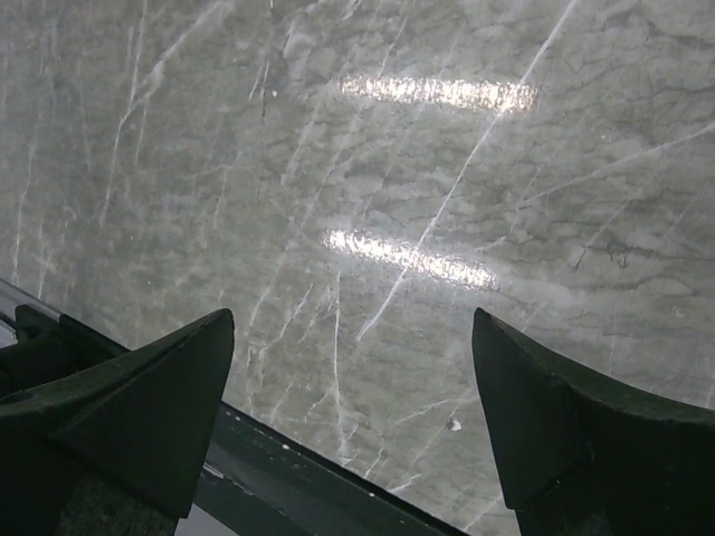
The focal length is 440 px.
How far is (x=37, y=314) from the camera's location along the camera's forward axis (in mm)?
510

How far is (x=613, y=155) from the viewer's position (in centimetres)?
20.4

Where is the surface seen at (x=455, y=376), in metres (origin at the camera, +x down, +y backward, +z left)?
(0.067, -0.266, -0.054)

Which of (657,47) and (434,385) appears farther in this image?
(434,385)

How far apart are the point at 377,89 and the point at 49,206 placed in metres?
0.404

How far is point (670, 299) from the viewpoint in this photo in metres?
0.204

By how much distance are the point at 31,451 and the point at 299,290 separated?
252 mm

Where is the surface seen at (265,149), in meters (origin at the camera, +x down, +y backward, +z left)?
(-0.081, -0.305, 0.070)

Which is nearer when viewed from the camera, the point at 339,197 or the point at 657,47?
the point at 657,47

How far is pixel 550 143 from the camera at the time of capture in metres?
0.217

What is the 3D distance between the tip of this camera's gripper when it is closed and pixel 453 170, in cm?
13.0

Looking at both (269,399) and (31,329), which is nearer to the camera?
(269,399)

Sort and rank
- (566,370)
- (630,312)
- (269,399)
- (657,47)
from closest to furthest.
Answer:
1. (566,370)
2. (657,47)
3. (630,312)
4. (269,399)

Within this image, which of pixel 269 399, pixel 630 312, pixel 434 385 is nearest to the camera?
pixel 630 312

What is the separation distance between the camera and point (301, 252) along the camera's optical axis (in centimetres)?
30.7

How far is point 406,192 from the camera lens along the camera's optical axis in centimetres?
25.9

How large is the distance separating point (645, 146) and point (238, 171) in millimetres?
253

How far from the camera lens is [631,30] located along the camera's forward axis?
192 mm

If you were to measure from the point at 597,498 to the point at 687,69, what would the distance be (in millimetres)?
196

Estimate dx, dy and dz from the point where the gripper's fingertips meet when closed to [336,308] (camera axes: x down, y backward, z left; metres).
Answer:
(0.011, -0.151, 0.015)

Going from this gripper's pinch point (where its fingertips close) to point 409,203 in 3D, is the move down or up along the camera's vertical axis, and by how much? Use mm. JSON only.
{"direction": "up", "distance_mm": 55}

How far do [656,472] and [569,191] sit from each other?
0.607ft

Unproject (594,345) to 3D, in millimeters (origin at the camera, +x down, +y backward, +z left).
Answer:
(41, -224, -117)

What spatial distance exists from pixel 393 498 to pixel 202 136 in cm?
30.0

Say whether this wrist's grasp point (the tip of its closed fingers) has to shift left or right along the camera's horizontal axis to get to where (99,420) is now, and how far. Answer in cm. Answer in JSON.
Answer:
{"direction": "left", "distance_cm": 4.1}

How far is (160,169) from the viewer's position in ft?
1.194

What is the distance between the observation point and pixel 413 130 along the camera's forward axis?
9.84 inches
